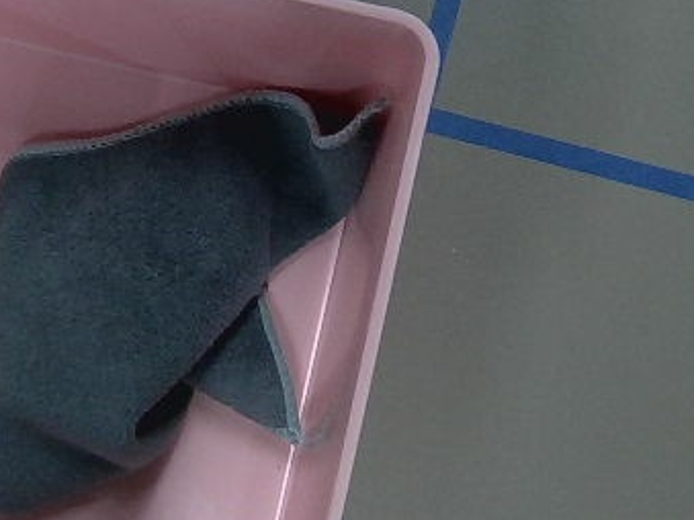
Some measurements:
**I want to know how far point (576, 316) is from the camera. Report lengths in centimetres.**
39.1 centimetres

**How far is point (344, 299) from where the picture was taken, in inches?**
14.1 inches

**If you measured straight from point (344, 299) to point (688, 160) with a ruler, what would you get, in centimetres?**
15.5 centimetres

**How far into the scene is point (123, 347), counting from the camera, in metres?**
0.331 metres

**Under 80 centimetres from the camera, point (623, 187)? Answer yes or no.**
yes

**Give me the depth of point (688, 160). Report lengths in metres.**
0.399 metres

